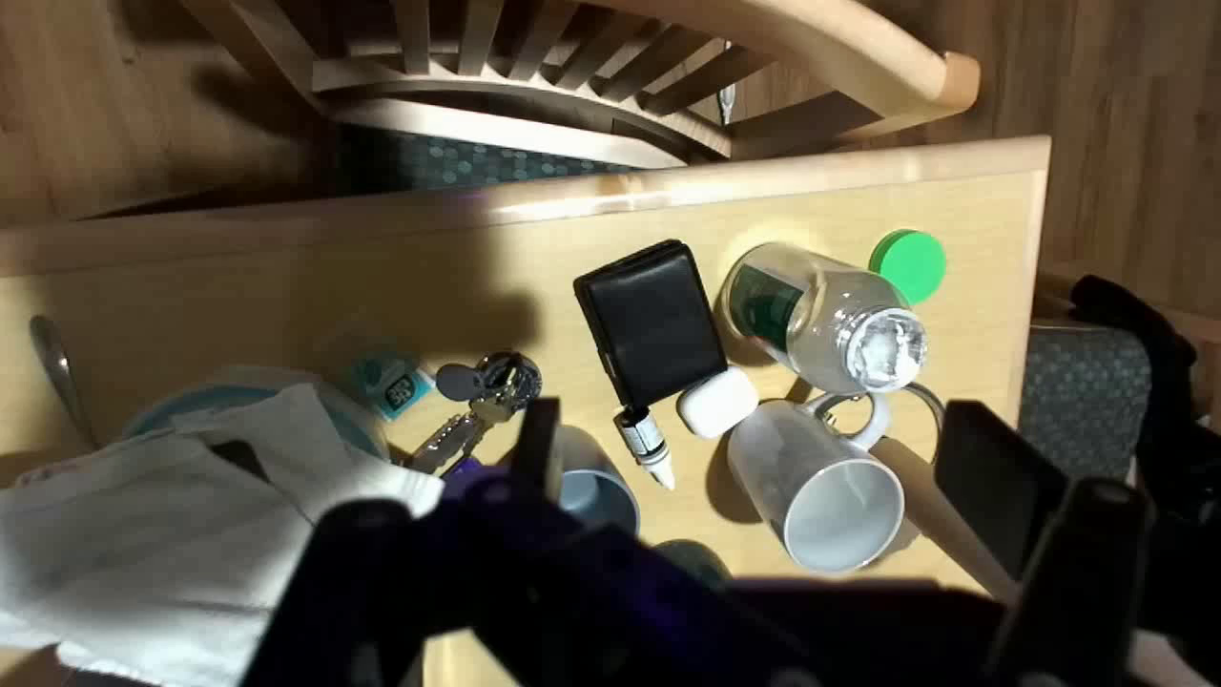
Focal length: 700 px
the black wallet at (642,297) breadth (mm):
87
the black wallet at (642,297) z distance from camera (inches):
19.7
